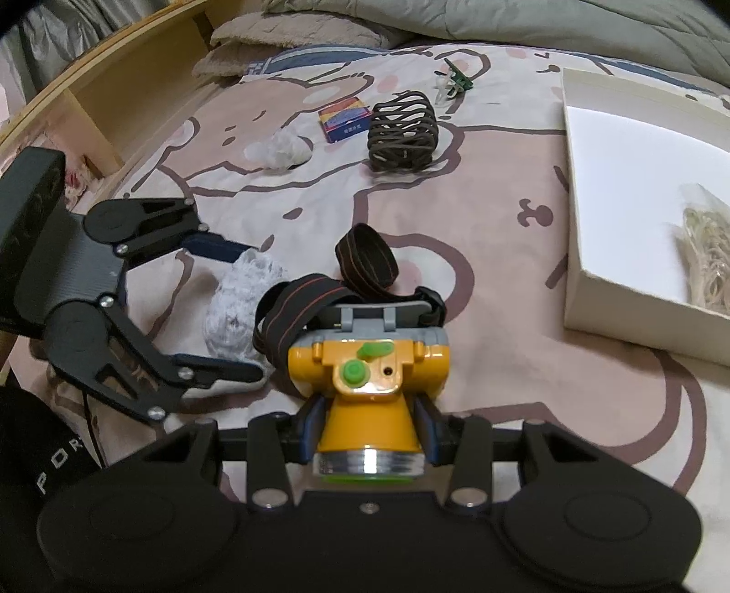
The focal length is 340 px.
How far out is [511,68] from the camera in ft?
1.151

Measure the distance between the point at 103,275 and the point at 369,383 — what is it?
167 millimetres

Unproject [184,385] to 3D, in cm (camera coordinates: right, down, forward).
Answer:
(-9.9, 3.6, 15.6)

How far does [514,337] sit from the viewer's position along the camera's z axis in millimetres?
176

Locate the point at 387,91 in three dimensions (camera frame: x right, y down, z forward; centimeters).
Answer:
(2.2, -32.8, 41.5)

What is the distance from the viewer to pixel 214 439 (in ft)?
0.270

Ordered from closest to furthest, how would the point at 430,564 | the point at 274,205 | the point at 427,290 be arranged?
the point at 430,564, the point at 427,290, the point at 274,205

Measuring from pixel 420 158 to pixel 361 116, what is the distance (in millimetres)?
151

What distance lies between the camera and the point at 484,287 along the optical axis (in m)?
0.198

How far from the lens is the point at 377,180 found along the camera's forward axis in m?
0.284

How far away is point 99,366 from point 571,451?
0.637ft

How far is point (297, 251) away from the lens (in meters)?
0.263

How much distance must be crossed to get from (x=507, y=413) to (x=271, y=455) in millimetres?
124

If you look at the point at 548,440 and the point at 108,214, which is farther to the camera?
the point at 108,214

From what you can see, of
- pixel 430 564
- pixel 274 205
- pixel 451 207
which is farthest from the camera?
pixel 274 205

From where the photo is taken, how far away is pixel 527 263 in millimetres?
200

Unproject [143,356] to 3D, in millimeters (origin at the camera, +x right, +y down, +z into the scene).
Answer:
(-117, 20, 144)

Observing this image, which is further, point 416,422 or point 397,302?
point 397,302

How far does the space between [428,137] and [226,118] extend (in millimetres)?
440

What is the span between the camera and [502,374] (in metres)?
0.167

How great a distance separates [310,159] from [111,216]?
0.786ft

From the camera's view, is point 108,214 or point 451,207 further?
point 451,207

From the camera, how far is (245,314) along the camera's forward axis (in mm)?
190
